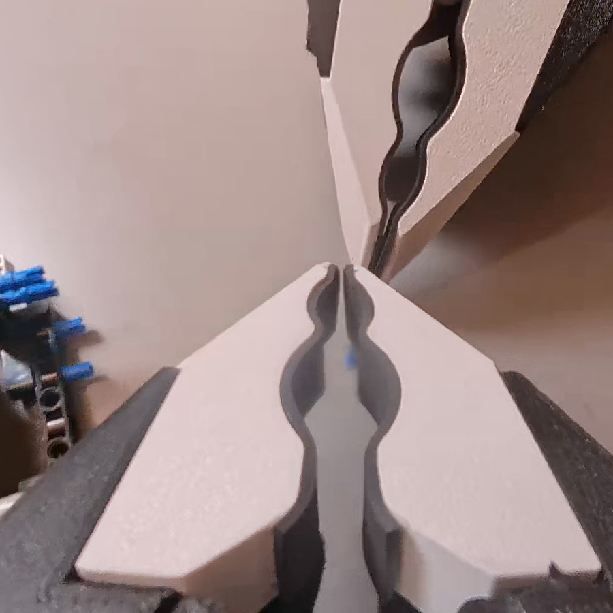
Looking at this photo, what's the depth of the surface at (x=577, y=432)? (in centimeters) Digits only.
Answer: 8.1
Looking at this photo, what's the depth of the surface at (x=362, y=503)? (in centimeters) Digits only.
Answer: 16.7
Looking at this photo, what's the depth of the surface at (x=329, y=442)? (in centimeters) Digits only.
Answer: 17.5
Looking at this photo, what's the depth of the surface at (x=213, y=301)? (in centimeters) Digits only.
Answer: 19.5
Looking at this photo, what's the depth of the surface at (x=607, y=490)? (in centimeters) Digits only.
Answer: 7.1
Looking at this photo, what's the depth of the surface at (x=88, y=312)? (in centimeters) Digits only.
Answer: 19.2
